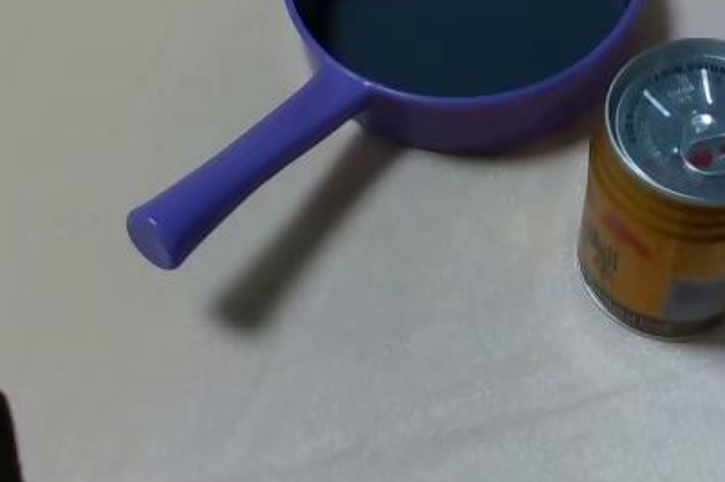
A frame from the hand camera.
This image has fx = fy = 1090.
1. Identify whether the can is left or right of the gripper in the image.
Looks like right.
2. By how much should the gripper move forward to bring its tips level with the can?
20.5cm or so.
